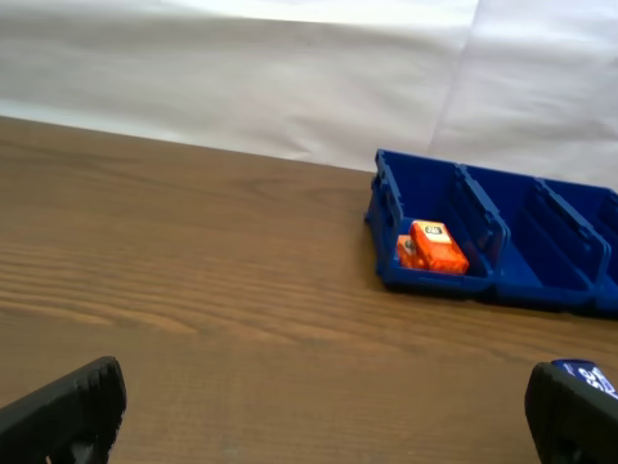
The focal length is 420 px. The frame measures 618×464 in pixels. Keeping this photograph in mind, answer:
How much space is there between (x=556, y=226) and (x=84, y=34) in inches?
23.50

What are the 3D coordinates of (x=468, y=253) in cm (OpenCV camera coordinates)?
(15.6, 2.1, 40.5)

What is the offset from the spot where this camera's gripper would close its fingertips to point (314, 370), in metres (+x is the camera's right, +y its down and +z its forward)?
(0.002, 0.065, 0.207)

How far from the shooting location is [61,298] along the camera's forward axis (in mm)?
321

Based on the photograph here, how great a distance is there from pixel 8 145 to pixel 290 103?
350 mm

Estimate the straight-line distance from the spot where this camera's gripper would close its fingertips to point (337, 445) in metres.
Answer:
0.19

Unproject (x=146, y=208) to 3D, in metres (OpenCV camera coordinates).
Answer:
(-0.172, -0.025, 0.445)

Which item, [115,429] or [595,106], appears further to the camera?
[595,106]

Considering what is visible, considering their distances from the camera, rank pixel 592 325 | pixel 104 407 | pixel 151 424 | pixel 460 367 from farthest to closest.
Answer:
pixel 592 325 → pixel 460 367 → pixel 151 424 → pixel 104 407

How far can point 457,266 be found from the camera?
376 mm

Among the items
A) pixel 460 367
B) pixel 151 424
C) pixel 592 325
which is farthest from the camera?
pixel 592 325

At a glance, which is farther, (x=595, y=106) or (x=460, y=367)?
(x=595, y=106)

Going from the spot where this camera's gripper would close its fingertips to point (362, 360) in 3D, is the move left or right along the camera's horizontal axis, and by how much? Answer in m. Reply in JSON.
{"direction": "right", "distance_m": 0.039}

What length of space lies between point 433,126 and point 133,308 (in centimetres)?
44.7

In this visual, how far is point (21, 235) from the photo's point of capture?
14.79 inches

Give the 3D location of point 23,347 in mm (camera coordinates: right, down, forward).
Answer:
(-191, 77, 280)

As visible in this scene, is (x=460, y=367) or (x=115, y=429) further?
(x=460, y=367)

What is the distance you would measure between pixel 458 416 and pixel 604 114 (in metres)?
0.51

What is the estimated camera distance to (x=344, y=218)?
49.5cm

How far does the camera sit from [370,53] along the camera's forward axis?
1.713 ft

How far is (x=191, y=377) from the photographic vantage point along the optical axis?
28.2 centimetres

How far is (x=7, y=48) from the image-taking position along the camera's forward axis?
20.89 inches

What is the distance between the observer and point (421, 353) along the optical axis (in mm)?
334

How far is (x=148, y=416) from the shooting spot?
0.833ft

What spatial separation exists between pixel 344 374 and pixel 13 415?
256mm

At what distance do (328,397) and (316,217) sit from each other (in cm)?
24.0

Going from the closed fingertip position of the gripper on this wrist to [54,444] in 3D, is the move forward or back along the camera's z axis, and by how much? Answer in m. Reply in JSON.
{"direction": "back", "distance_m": 0.017}
